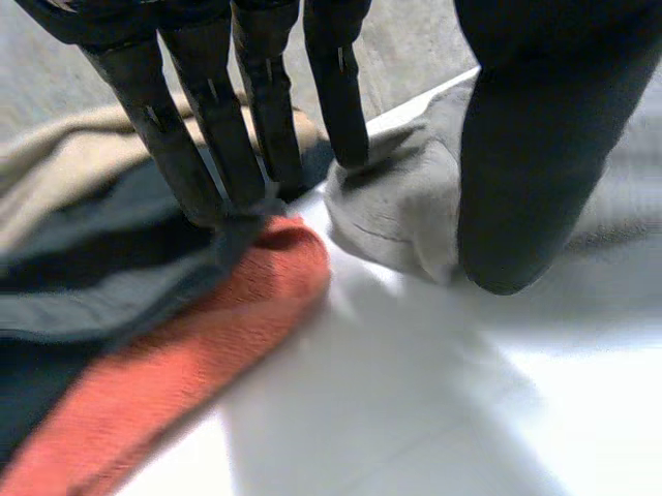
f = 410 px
Pick the nearer of the surface at (450, 375) and the dark garment located at (94, 259).
Answer: The surface at (450, 375)
Pick the nearer of the orange cloth located at (187, 352) and the surface at (404, 438).
Answer: The surface at (404, 438)
Pick the nearer of the surface at (77, 80) and the surface at (87, 365).
Answer: The surface at (87, 365)
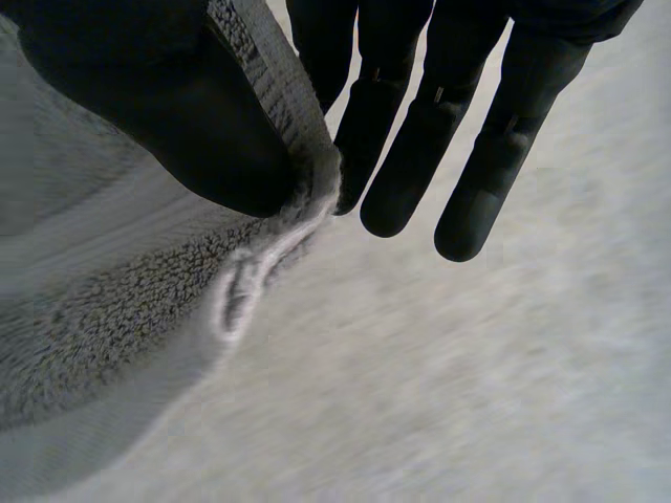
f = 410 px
Pick the nearer of the surface at (215, 410) and the surface at (438, 298).
Answer: The surface at (215, 410)
Pick the nearer of the surface at (669, 177) and the surface at (250, 364).
Answer: The surface at (250, 364)
Pick the nearer of the surface at (598, 82) and the surface at (420, 274).
Answer: The surface at (420, 274)
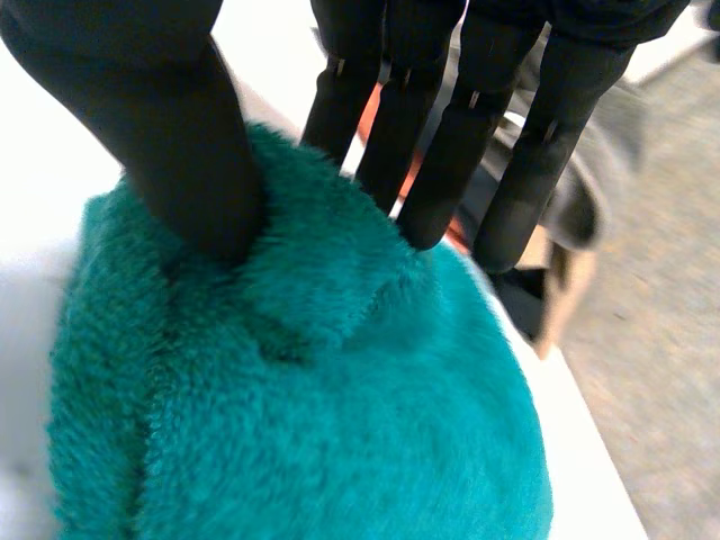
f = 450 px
Pick the nearer of the surface at (716, 151) and the surface at (543, 138).
Answer: The surface at (543, 138)
Pick the nearer of the surface at (608, 97) and the surface at (602, 327).
Answer: The surface at (608, 97)
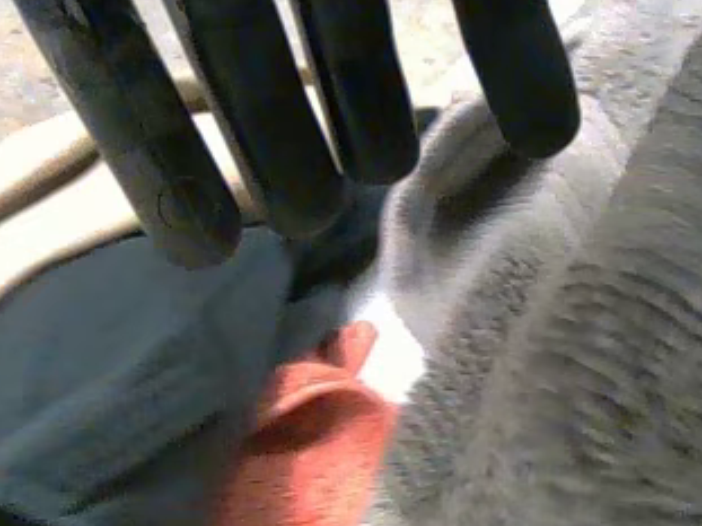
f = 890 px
Pick the nearer of the surface at (450, 44) and the surface at (21, 310).
Answer: The surface at (21, 310)
